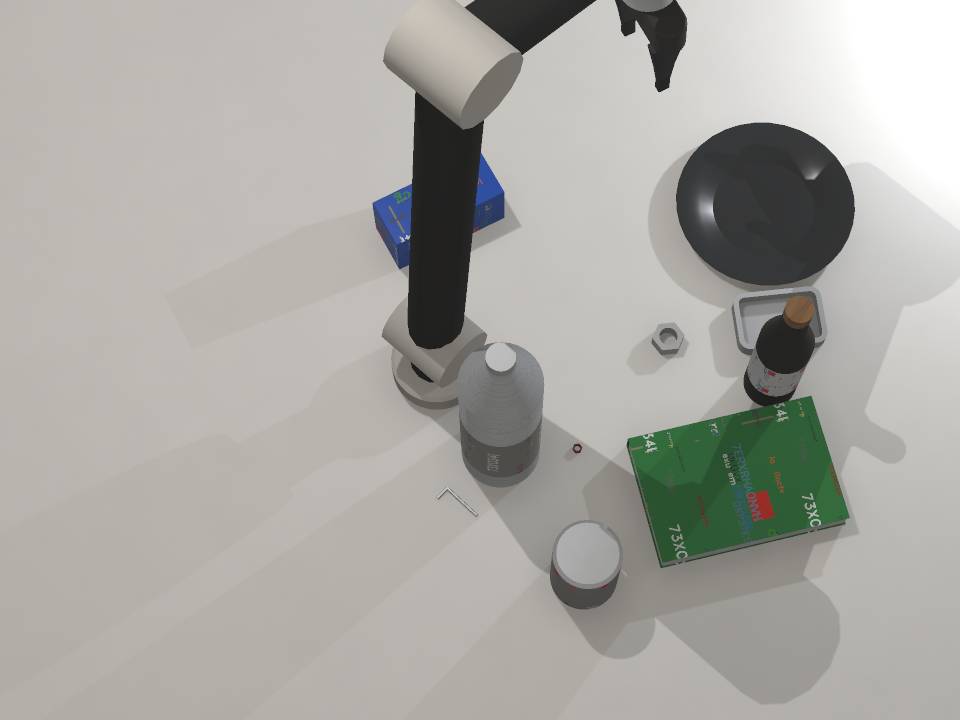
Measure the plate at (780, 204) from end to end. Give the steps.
Actual size: about 20.7 cm
Edges: (676, 204), (854, 204)
Size in the image = 854 - 676 = 178 px
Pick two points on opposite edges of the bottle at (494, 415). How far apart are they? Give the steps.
Actual size: about 8.3 cm
Edges: (459, 415), (541, 415)
Size in the image = 541 - 459 = 82 px
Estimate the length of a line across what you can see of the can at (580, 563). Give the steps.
Actual size: about 7.1 cm
Edges: (552, 558), (619, 571)
Size in the image = sqrt((619 - 552)^2 + (571 - 558)^2) = 68 px
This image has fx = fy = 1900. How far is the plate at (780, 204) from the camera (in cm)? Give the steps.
Distance from the camera = focal length * actual size / size in the image = 1900 * 20.7 / 178 = 221.0 cm
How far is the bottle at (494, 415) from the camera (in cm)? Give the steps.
Distance from the camera = focal length * actual size / size in the image = 1900 * 8.3 / 82 = 192.3 cm
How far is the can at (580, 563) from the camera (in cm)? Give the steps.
Distance from the camera = focal length * actual size / size in the image = 1900 * 7.1 / 68 = 198.4 cm
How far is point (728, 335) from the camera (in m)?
2.186
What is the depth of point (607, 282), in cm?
221.0
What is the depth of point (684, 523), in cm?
208.4
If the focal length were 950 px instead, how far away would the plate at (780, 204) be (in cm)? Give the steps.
Distance from the camera = focal length * actual size / size in the image = 950 * 20.7 / 178 = 110.5 cm
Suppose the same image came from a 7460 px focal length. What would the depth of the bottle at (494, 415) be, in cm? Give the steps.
Distance from the camera = focal length * actual size / size in the image = 7460 * 8.3 / 82 = 755.1 cm
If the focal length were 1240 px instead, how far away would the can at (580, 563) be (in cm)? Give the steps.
Distance from the camera = focal length * actual size / size in the image = 1240 * 7.1 / 68 = 129.5 cm
